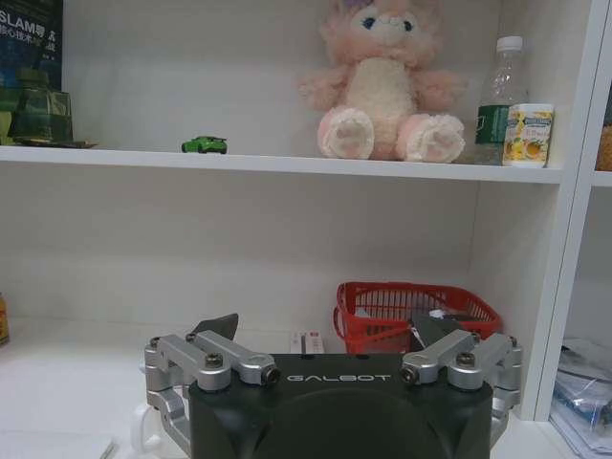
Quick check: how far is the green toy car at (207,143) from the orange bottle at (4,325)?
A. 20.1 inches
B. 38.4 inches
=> A
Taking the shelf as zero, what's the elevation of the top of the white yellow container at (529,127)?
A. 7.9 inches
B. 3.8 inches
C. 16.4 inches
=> C
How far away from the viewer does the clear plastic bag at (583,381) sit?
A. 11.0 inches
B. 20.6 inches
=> B
